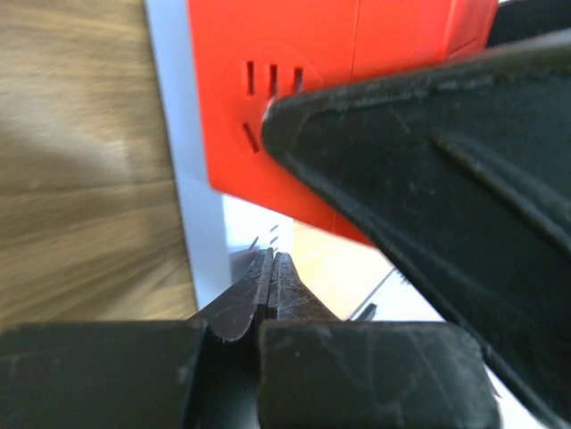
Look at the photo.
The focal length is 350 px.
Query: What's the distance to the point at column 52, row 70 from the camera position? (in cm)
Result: Approximately 8.7 cm.
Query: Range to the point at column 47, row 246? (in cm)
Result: Looks like 10.0 cm.
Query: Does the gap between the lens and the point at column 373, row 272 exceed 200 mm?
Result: yes
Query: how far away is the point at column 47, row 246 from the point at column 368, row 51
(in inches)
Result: Just about 3.9 in.
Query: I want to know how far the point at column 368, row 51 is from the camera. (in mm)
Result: Approximately 62 mm.
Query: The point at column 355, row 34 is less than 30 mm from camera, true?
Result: no
